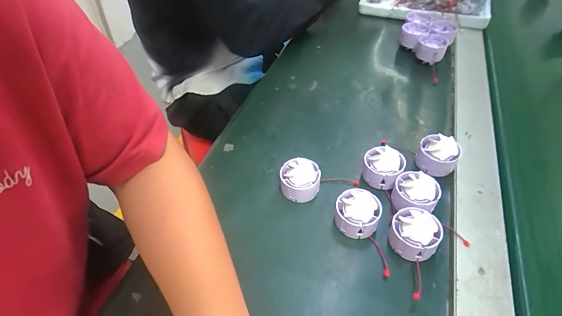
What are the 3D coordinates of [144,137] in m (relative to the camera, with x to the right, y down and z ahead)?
(-0.130, -0.020, 0.299)

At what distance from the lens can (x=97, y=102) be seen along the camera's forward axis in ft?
0.83

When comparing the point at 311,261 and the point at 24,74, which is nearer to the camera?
the point at 24,74

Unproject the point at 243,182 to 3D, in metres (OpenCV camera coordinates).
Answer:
(-0.047, 0.031, 0.394)

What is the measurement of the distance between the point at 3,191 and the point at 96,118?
0.08 m

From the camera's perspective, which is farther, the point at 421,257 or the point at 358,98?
the point at 358,98

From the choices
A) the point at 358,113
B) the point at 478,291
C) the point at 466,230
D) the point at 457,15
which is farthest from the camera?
the point at 457,15

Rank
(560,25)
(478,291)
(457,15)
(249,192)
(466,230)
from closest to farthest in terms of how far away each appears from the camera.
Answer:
(478,291) → (466,230) → (249,192) → (457,15) → (560,25)

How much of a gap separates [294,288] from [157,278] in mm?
125

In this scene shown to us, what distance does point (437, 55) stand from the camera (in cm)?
51.5

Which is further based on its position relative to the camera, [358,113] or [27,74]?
[358,113]

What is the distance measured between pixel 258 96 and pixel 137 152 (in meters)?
0.24

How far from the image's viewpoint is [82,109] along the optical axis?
0.24m

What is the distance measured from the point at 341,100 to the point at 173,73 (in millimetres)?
388

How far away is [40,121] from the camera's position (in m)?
0.22

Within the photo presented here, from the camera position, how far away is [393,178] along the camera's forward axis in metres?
0.36

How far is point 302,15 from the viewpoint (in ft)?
1.91

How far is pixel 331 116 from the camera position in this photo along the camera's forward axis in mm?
465

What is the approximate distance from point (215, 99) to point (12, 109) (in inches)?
18.23

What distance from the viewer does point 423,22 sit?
0.58 metres

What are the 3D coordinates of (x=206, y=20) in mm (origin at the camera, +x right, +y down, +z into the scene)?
(-128, -236, 538)

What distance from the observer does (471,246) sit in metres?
0.32

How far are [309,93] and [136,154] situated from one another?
11.35 inches
